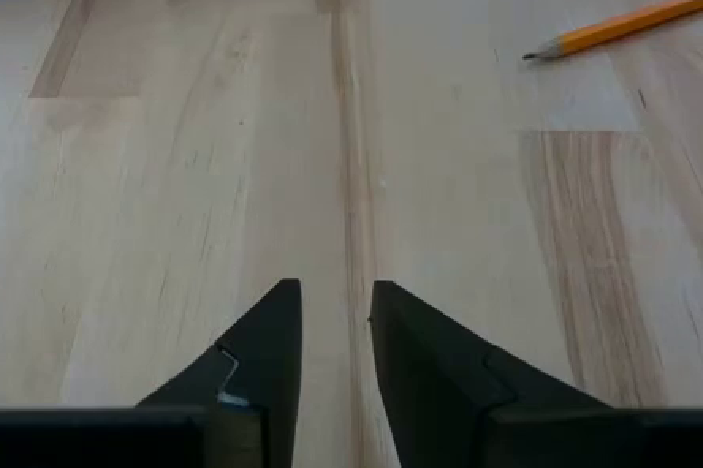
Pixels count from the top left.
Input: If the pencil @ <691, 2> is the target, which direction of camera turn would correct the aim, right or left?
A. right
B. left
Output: A
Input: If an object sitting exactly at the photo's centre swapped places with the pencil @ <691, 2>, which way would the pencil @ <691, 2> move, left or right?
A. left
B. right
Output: A
